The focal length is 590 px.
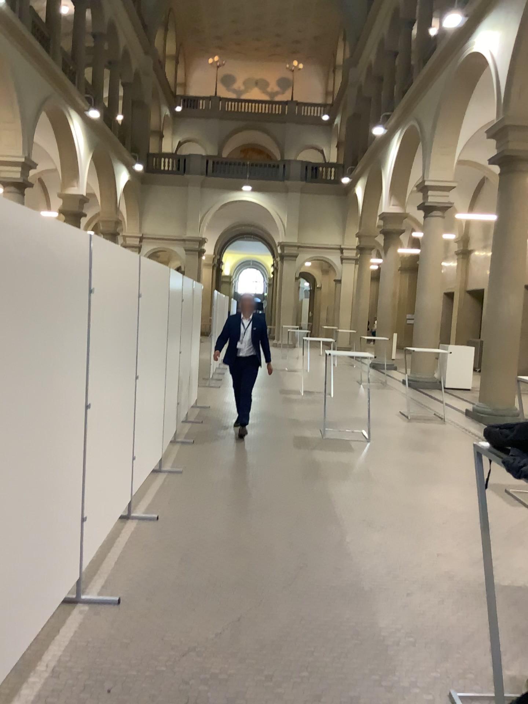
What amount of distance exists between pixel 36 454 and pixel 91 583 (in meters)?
1.23

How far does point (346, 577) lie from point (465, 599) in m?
0.67

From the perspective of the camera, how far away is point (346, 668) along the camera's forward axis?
263 centimetres

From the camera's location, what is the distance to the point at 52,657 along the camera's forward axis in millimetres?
2578

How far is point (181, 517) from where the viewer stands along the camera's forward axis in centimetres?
439

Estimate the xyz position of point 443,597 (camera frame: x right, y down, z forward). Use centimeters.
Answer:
(102, 144, 334)

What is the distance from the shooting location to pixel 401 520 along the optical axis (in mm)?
4523

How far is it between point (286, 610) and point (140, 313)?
2.32 m

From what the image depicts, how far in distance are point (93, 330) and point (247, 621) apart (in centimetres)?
171

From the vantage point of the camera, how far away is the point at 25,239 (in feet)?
7.33

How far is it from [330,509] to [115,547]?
175 cm

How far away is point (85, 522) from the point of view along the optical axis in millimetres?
3307

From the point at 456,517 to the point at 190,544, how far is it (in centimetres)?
216

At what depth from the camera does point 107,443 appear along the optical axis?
11.7ft

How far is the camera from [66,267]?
105 inches

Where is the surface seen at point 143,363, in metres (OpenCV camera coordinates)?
(-0.93, 0.14, 4.53)

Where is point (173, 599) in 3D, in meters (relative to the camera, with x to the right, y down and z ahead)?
(-0.48, 1.38, 3.16)

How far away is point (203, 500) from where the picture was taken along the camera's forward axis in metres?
4.78
